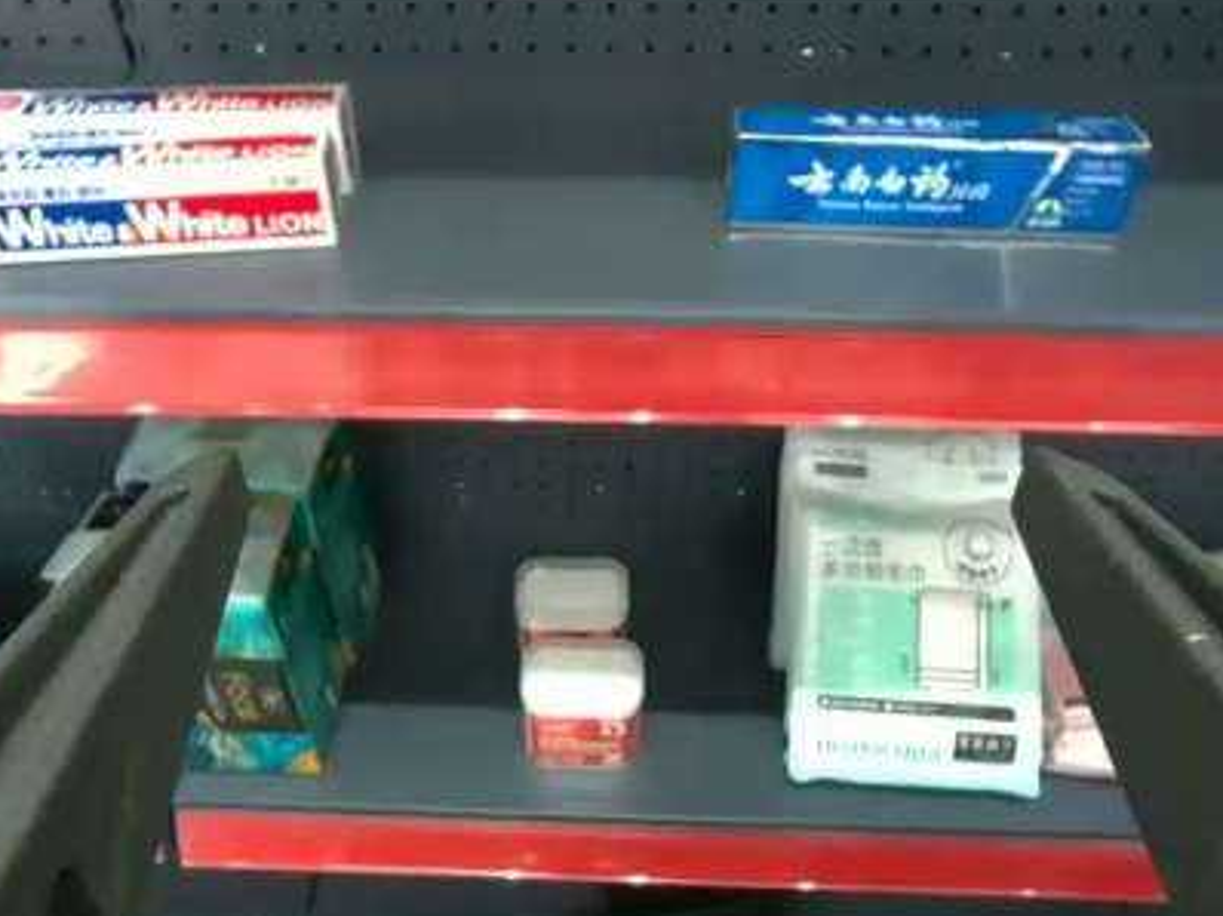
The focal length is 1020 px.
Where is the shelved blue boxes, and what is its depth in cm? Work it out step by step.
Pixel: (941, 176)
Edge pixels: (729, 165), (1137, 182)
Size in pixels = √((1137 - 729)² + (182 - 165)²) = 408 px
Physical size ≈ 18.0 cm
Depth = focal length × physical size / size in pixels = 1020 × 18.0 / 408 = 45.0 cm
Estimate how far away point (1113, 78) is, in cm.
61.0
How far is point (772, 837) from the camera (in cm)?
69.3
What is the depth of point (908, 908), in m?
1.056
